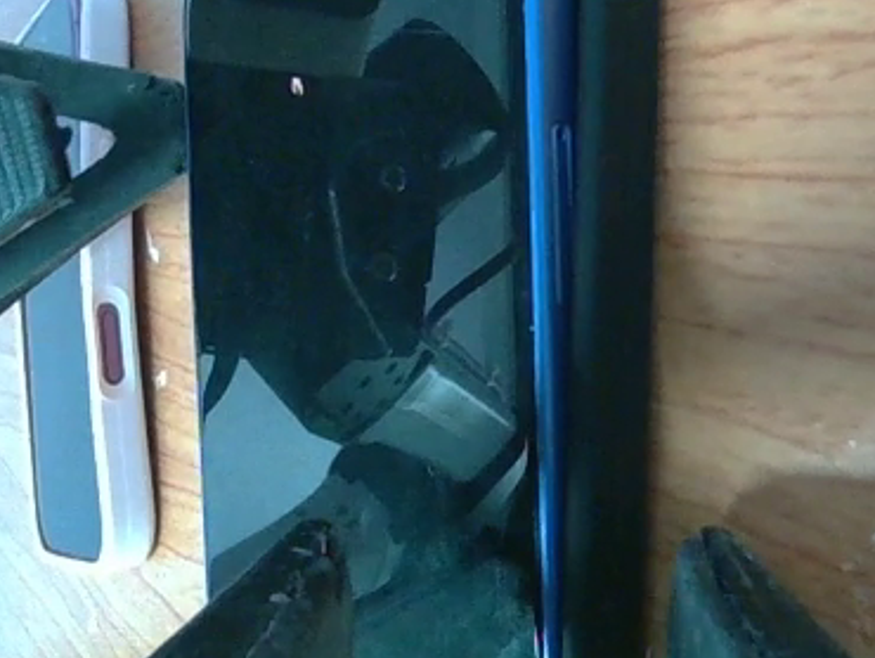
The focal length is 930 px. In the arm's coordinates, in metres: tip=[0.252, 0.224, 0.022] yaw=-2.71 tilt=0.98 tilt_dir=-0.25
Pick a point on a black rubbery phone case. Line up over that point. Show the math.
Black rubbery phone case: pixel (608, 450)
Spot straight below the gripper: (519, 559)
Offset right in the picture ≈ 0.007 m
Offset up in the picture ≈ 0.011 m
Picture right, in the arm's axes = (cos(yaw), sin(yaw)) = (cos(-2.71), sin(-2.71)) = (-0.908, -0.418)
Picture up, in the arm's axes = (-sin(yaw), cos(yaw)) = (0.418, -0.908)
Move = offset right * picture right + offset up * picture up = 0.007 * (-0.908, -0.418) + 0.011 * (0.418, -0.908) = (-0.002, -0.013) m
Target = tip + move = (0.252, 0.224) + (-0.002, -0.013) = (0.250, 0.211) m
Length of the move = sqrt((-0.002)^2 + (-0.013)^2) = 0.013 m
Already lined up (within 0.02 m)? 0.013 < 0.02, so yes
